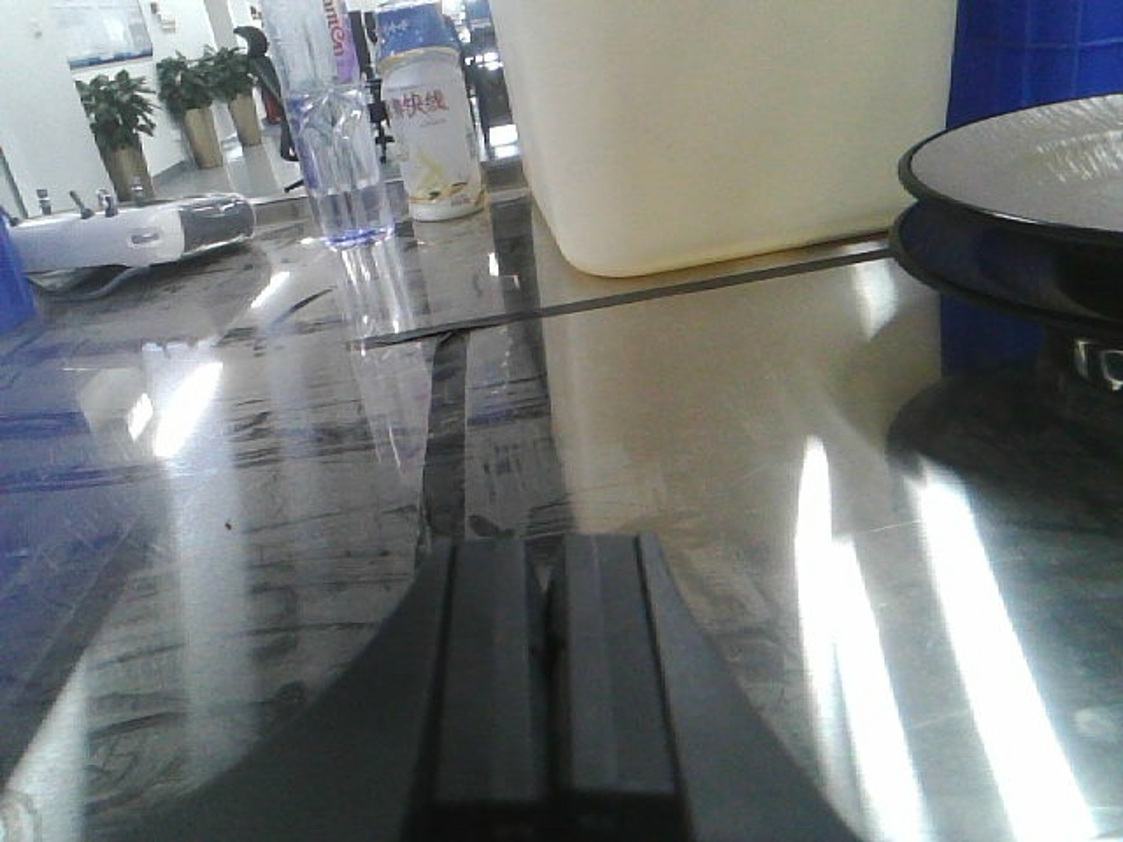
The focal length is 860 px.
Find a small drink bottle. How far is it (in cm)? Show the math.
Location: (430, 132)
Endpoints: (391, 118), (470, 102)
Size in pixels = sqrt((470 - 391)^2 + (118 - 102)^2) = 81 px
Real size: about 6.3 cm
Depth = focal length * real size / size in pixels = 860 * 6.3 / 81 = 66.9 cm
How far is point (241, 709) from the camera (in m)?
0.225
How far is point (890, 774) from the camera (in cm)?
17.9
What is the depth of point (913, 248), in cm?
31.1
